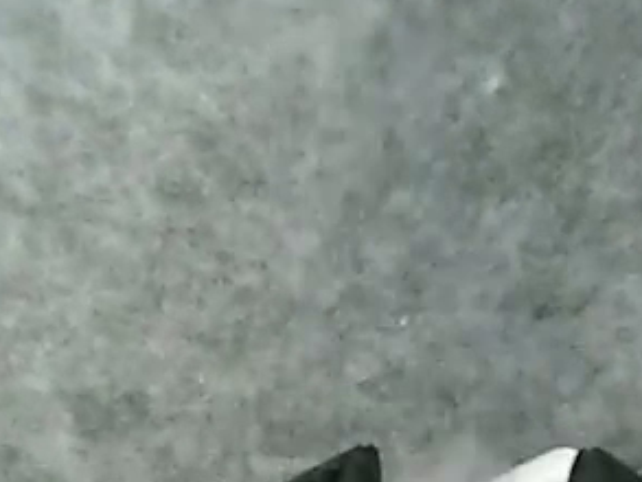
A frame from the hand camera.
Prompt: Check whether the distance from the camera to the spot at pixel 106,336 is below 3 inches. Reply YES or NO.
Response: NO.

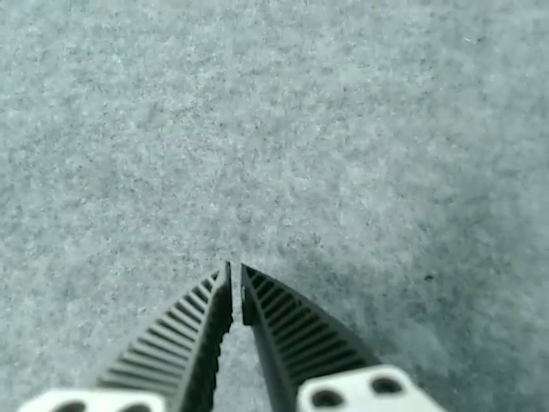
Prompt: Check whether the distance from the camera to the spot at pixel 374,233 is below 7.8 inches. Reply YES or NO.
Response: YES.

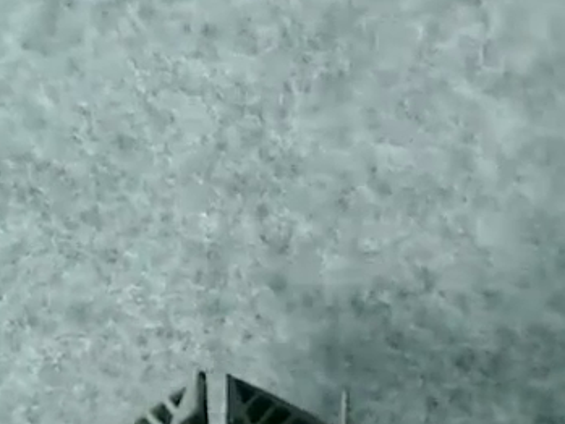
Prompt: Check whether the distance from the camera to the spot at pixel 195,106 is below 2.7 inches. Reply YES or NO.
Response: NO.

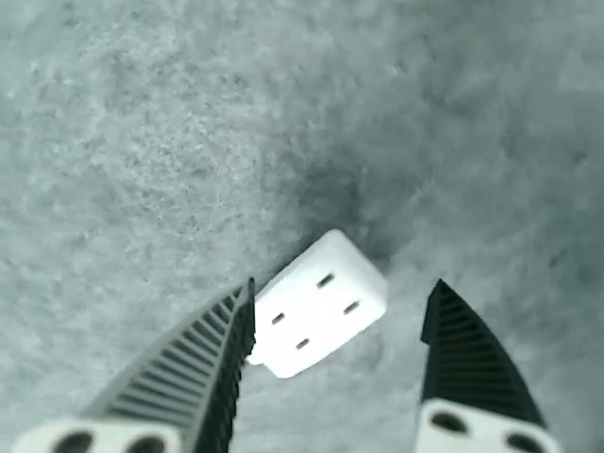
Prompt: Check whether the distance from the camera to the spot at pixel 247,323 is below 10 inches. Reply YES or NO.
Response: YES.

